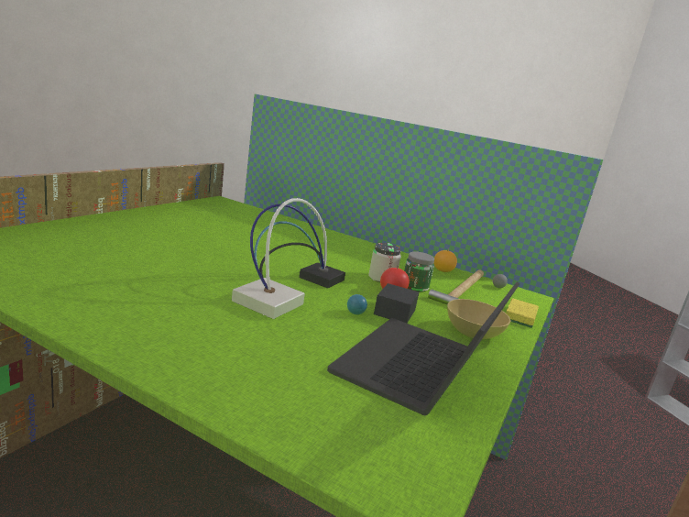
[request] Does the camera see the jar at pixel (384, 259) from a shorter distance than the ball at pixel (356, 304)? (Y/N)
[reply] N
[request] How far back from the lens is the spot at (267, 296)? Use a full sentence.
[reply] The spot at (267, 296) is at a depth of 1.16 m.
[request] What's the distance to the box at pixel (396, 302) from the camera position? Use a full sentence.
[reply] The distance from the camera to the box at pixel (396, 302) comes out to 1.21 m.
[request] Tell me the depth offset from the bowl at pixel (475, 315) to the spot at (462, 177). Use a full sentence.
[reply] Seen from the camera, the spot at (462, 177) lies further off than the bowl at pixel (475, 315) by about 0.55 m.
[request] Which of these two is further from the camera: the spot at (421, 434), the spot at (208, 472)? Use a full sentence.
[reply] Given the spot at (421, 434) and the spot at (208, 472), the farther one from the lens is the spot at (208, 472).
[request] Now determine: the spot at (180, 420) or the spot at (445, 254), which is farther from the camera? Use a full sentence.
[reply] Of the two, the spot at (180, 420) and the spot at (445, 254), the farther is the spot at (445, 254).
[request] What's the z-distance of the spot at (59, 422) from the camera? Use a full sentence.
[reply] The distance between the lens and the spot at (59, 422) is 1.76 m.
